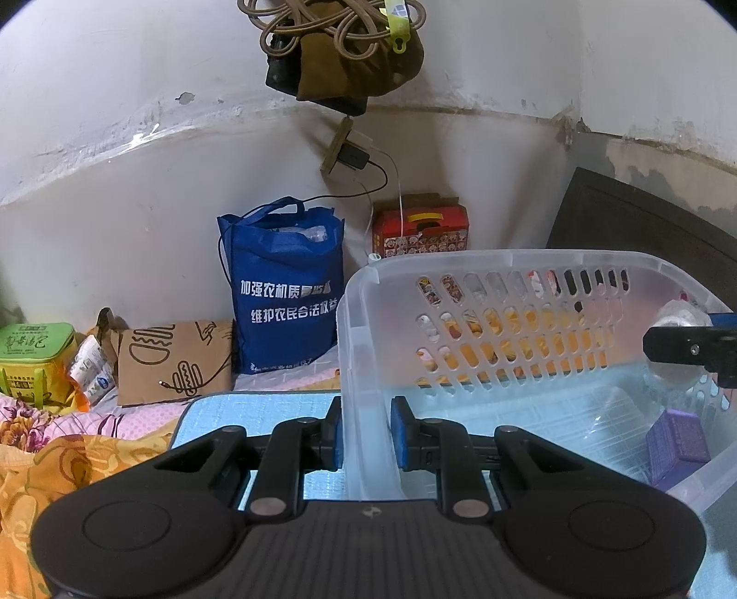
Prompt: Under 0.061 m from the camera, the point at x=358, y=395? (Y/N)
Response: N

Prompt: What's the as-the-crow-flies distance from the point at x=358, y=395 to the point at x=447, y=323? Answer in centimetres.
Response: 12.0 cm

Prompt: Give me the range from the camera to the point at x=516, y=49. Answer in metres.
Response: 0.699 m

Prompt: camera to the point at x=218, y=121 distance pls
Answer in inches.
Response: 23.1 in

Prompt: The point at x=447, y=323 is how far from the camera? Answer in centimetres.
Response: 23.1 cm

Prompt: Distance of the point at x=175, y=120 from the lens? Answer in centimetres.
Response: 54.5 cm

